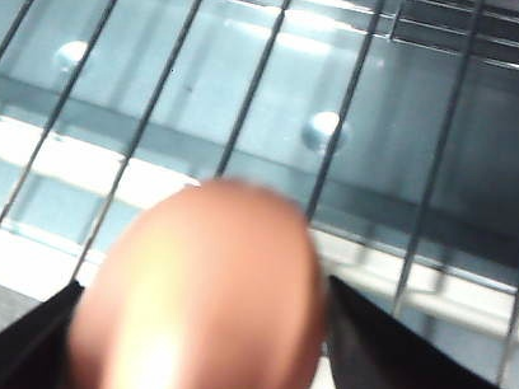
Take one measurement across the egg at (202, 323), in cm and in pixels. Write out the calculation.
True size ≈ 4.3 cm
Edges: (71, 323), (322, 323)
Size in the image = 322 - 71 = 251 px
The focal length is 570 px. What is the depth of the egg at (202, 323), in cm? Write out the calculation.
Distance = focal length · true size / size in the image = 570 · 4.3 / 251 = 9.8 cm
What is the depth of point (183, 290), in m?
0.094
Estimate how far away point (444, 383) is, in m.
0.079
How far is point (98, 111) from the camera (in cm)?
20.9
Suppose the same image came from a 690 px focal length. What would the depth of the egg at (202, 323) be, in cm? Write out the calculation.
Distance = focal length · true size / size in the image = 690 · 4.3 / 251 = 11.8 cm
